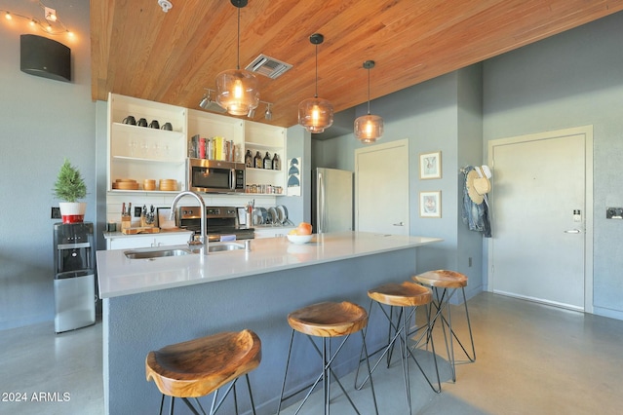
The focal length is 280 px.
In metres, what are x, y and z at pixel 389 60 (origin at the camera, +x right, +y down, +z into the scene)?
(0.66, -1.24, 2.40)

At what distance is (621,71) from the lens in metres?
3.01

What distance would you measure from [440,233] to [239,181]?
2.75 meters

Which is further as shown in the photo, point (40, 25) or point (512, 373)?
point (40, 25)

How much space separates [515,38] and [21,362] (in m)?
4.50

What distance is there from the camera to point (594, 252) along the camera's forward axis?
10.4 ft

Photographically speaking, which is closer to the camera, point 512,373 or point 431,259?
point 512,373

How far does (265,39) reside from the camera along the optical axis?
6.85 feet

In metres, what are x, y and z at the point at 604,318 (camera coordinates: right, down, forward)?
(3.18, 1.20, 3.06)

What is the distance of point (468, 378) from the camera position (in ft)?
6.57

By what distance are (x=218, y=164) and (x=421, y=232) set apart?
2.86m

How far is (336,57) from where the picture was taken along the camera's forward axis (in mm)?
2344

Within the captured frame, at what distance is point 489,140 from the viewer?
3957mm

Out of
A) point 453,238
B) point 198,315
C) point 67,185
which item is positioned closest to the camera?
point 198,315

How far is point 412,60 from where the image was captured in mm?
2407

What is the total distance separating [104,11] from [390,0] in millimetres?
1766

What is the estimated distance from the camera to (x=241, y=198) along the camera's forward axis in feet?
14.1

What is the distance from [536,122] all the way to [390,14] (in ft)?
9.60

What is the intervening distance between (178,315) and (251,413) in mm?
735

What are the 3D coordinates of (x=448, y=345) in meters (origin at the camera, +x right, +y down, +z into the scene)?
(1.20, 1.20, 2.47)

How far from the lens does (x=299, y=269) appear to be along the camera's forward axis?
1823 mm

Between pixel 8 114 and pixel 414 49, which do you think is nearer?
pixel 414 49

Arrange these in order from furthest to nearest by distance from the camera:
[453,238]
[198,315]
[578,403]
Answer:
[453,238]
[578,403]
[198,315]
